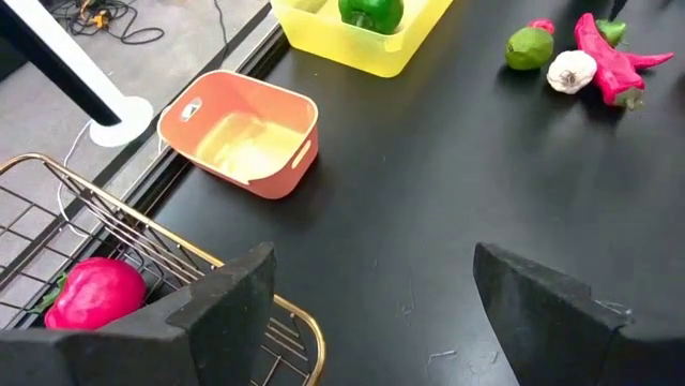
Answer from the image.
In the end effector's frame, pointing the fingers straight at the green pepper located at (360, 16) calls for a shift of 0.6 centimeters right and 11.8 centimeters up.
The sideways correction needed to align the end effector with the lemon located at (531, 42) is 19.2 centimeters right.
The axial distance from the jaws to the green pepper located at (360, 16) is 37.7 centimeters.
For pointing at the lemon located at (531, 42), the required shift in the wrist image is up.
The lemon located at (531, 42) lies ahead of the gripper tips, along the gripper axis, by 31.5 centimeters.
